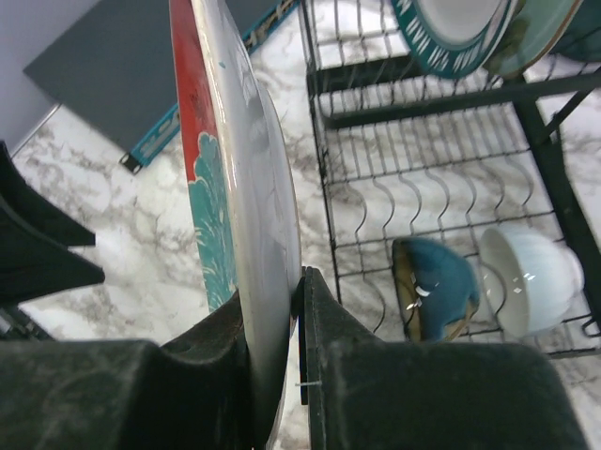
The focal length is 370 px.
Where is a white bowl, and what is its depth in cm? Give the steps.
Location: (532, 274)
Edge pixels: (520, 226), (545, 330)
Size in the image = sqrt((545 - 520)^2 + (330 - 226)^2) = 107 px
Actual size: about 10.2 cm
Distance from the camera = focal length * actual size / size in the image = 370 * 10.2 / 107 = 35.3 cm
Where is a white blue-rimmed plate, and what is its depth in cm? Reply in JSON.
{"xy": [452, 35], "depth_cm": 28.9}
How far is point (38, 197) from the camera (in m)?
0.345
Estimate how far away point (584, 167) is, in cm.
48.6
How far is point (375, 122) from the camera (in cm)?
27.5
